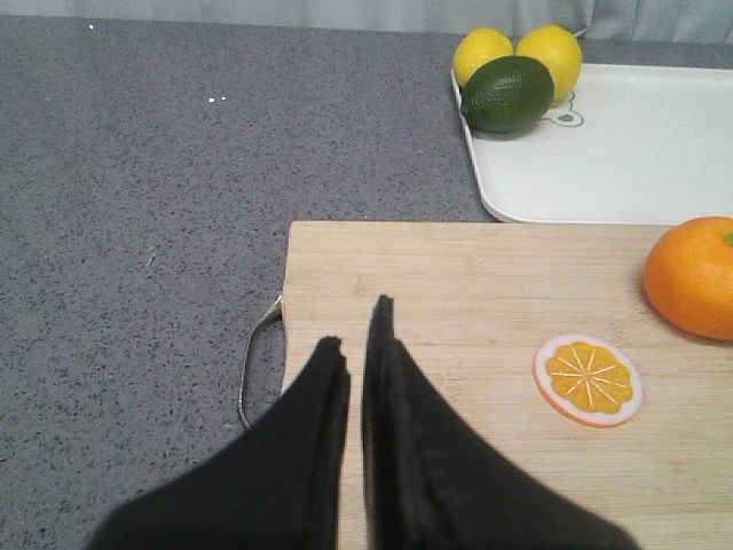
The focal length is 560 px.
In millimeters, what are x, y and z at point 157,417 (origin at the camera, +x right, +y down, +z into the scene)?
(-112, 89, 301)

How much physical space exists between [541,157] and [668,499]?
0.31 m

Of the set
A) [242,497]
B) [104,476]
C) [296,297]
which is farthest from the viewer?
[296,297]

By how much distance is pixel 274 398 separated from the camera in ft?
1.02

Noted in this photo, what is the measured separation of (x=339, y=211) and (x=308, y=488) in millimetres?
373

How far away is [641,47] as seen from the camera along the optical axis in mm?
705

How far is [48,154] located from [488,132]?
0.38 metres

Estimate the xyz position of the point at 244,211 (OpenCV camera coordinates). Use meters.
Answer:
(-0.094, -0.029, 0.428)

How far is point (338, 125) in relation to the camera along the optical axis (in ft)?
1.73

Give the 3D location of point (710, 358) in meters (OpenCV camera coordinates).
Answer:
(0.201, 0.064, 0.333)

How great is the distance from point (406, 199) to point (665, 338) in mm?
206

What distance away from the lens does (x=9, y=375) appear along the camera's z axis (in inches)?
12.40

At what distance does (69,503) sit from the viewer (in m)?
0.27

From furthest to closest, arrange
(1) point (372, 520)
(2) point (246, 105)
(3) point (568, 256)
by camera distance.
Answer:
(2) point (246, 105)
(3) point (568, 256)
(1) point (372, 520)

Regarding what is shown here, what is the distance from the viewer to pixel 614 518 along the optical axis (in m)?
0.26

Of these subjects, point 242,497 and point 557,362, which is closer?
point 242,497

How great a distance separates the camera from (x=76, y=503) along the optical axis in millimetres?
267

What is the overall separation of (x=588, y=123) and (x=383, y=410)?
1.703 ft

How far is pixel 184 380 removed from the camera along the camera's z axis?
31.8 cm

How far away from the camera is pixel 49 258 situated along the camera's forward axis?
38.2 cm

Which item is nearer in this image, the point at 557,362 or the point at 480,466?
the point at 480,466

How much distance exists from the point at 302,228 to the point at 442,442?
322mm

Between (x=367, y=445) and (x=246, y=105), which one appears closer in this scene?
(x=367, y=445)
